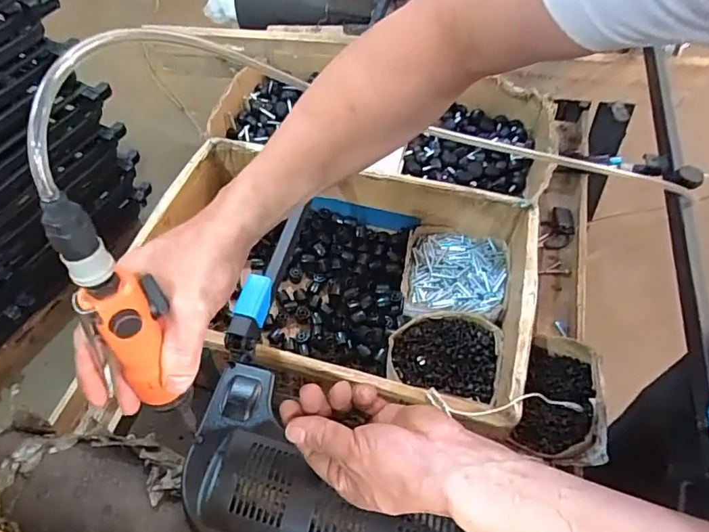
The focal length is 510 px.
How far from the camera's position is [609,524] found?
0.333 metres

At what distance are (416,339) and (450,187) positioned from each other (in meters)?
0.225

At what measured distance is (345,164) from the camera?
40.0 centimetres

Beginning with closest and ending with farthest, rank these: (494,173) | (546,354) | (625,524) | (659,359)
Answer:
1. (625,524)
2. (546,354)
3. (494,173)
4. (659,359)

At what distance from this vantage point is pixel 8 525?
461 millimetres

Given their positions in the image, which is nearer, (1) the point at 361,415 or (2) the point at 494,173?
(1) the point at 361,415

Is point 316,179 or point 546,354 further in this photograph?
point 546,354

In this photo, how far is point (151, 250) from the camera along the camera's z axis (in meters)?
0.351

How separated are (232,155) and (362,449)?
23.08 inches

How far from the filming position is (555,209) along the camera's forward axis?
102.1cm

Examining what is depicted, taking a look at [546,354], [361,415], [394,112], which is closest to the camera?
[394,112]

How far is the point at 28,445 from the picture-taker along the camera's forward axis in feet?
1.669

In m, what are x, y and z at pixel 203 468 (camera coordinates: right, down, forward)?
(-0.141, 0.188, 0.461)

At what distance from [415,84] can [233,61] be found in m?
0.816

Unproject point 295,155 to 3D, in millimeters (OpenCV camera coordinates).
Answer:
(-45, -84, 382)

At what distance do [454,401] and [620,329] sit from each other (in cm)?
119.6

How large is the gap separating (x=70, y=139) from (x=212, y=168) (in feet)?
2.770

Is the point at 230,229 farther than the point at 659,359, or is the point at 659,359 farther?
the point at 659,359

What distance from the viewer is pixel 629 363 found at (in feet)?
5.005

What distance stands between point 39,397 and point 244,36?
1245mm

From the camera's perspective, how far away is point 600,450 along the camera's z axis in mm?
667

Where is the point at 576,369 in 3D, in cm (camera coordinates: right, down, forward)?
(31.3, 14.6, 75.1)

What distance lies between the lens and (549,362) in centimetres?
77.9
